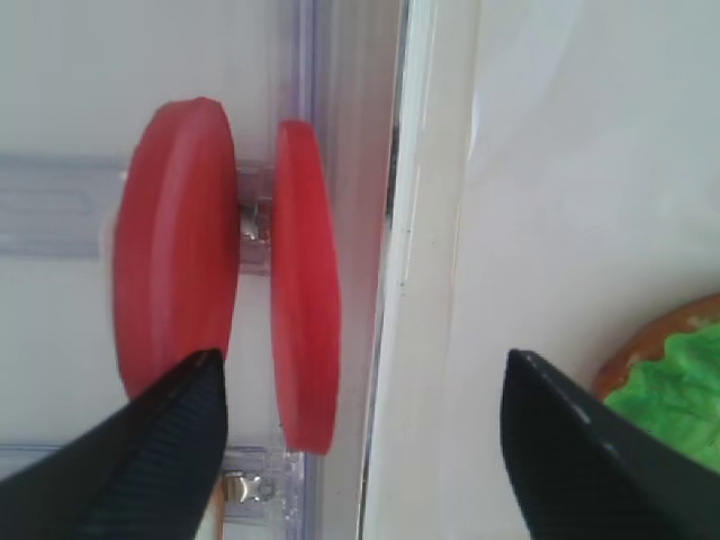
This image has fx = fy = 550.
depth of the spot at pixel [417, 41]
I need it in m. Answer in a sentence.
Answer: From the lens, the spot at pixel [417, 41] is about 0.163 meters away.
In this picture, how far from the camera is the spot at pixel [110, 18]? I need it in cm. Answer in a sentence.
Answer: The spot at pixel [110, 18] appears at a camera distance of 16.0 centimeters.
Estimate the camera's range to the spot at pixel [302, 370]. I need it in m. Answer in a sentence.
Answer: Relative to the camera, the spot at pixel [302, 370] sits at a depth of 0.109 meters.
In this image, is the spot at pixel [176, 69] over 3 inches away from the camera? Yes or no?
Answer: Yes
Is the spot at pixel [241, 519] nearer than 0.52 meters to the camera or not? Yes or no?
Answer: Yes
